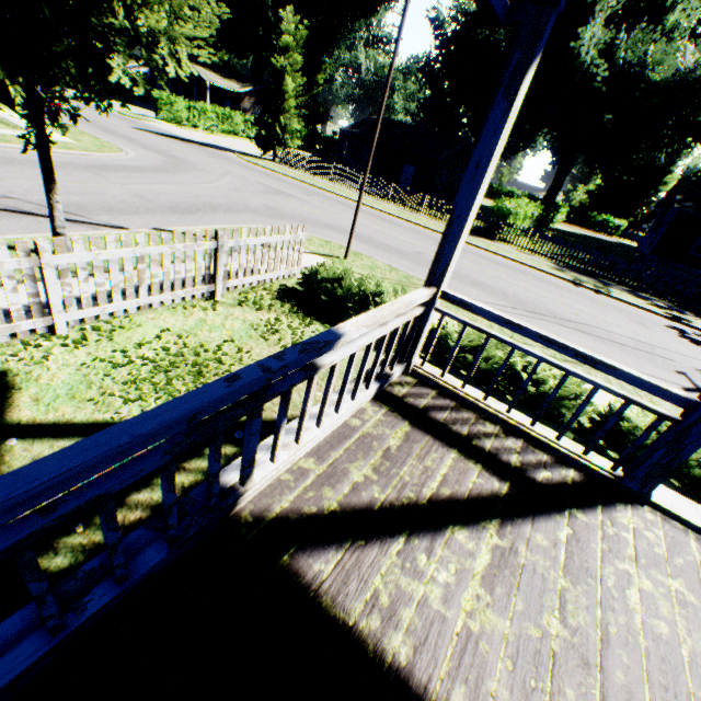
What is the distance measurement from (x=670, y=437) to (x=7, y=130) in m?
22.0

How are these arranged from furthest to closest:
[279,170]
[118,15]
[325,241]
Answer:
[279,170], [325,241], [118,15]

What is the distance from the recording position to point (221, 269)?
21.0ft

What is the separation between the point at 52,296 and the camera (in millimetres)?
4422

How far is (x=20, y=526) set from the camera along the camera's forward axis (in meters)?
1.15

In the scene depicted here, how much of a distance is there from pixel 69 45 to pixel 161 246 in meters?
3.03

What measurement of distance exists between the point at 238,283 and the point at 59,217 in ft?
10.2

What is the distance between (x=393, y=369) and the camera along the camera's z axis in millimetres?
3930

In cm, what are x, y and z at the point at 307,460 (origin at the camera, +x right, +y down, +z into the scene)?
(-34, 87, 276)

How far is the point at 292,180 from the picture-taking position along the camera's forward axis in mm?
22297

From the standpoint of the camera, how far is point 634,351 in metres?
10.1

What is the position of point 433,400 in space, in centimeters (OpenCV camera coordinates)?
(91, 55, 386)

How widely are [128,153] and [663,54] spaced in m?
35.7

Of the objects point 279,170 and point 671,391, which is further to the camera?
point 279,170

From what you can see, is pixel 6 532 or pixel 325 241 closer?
pixel 6 532

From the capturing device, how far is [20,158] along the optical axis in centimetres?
1154

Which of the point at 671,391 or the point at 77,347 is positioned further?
the point at 77,347

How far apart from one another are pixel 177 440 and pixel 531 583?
243 centimetres

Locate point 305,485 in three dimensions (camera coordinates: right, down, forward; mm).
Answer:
(-332, 988, 2561)

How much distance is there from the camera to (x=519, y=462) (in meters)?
3.34

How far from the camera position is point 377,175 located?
36.0m

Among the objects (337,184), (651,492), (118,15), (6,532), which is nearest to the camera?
(6,532)

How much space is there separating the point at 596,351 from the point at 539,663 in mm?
9365
